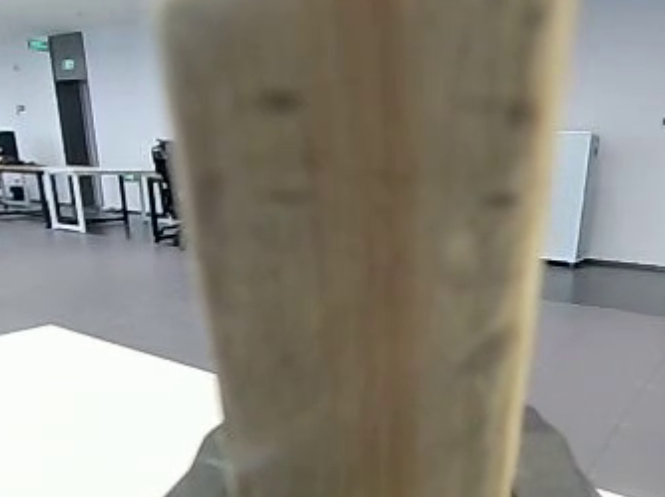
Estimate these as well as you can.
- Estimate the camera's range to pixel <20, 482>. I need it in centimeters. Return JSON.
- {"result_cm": 43.7}
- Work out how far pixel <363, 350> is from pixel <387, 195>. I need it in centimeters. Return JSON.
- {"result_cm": 1.4}
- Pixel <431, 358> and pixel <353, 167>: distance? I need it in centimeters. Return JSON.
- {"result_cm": 1.8}
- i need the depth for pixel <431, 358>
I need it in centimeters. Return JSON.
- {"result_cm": 5.2}
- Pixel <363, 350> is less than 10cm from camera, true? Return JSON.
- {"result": true}
